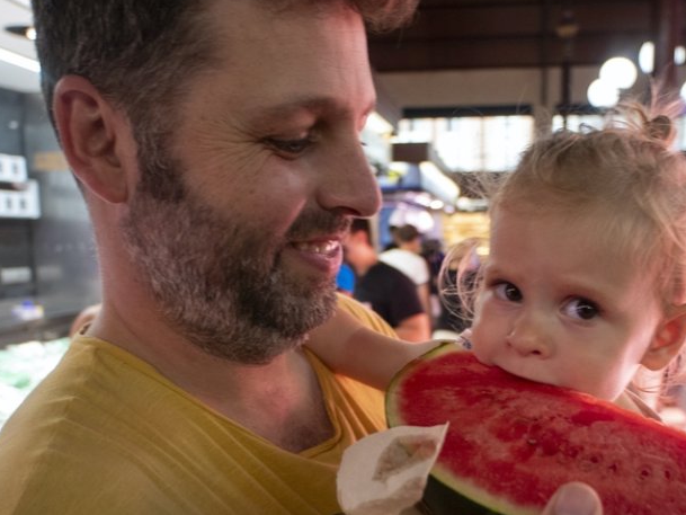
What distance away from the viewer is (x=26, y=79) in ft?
23.3

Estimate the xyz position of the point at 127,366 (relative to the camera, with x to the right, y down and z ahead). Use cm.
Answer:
(-32, 17, 102)

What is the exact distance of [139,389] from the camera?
0.99 meters

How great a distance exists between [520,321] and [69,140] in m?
0.83

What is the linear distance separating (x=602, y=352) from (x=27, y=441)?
0.88 m

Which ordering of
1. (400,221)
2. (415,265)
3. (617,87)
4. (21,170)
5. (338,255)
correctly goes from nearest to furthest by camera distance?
(338,255) < (415,265) < (617,87) < (21,170) < (400,221)

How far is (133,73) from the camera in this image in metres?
1.07

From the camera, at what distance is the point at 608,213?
113 centimetres

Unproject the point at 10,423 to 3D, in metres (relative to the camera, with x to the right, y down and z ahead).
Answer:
(-0.49, 0.25, 1.01)

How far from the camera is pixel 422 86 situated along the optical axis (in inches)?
442

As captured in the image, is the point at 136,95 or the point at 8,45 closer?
the point at 136,95

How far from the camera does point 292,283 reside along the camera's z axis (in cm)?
107

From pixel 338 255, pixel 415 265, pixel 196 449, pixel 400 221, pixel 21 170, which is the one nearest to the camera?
pixel 196 449

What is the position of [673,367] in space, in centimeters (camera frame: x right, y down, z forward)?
(82, 27, 155)

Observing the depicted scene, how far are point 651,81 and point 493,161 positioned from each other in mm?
500

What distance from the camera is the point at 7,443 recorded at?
937 mm

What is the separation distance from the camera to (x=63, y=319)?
7230mm

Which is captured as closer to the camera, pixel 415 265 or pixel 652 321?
pixel 652 321

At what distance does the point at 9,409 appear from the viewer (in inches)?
136

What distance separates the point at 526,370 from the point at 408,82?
1065 cm

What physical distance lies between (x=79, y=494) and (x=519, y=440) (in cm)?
58

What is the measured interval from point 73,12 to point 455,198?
20548 millimetres

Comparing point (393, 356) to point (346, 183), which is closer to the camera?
point (346, 183)
